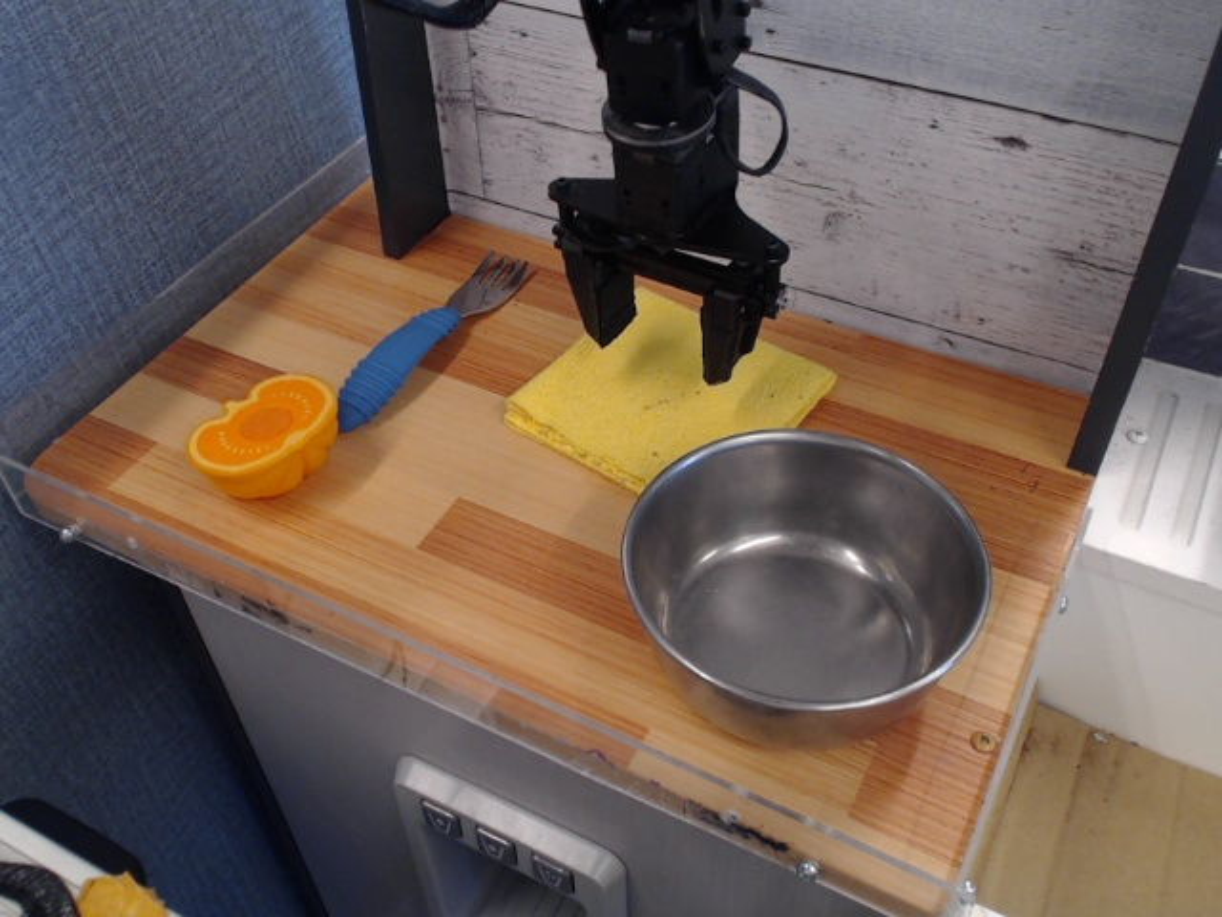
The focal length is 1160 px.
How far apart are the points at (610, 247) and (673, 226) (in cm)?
4.3
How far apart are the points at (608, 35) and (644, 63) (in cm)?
1.5
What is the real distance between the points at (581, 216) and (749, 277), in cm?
7.7
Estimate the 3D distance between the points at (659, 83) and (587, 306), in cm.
11.5
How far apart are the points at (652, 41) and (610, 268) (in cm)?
11.5
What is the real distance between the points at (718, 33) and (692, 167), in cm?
4.9
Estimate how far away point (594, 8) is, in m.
0.388
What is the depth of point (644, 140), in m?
0.399
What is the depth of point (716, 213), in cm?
44.3
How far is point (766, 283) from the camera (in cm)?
43.3
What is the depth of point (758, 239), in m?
0.429
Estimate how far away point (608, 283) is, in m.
0.482
